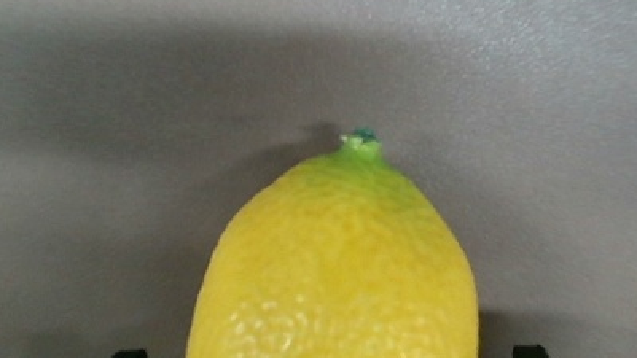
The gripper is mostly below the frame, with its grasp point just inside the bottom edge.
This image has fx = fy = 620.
How far is the lemon located at (332,328) from where the fingertips are? [cm]
=> 6.8
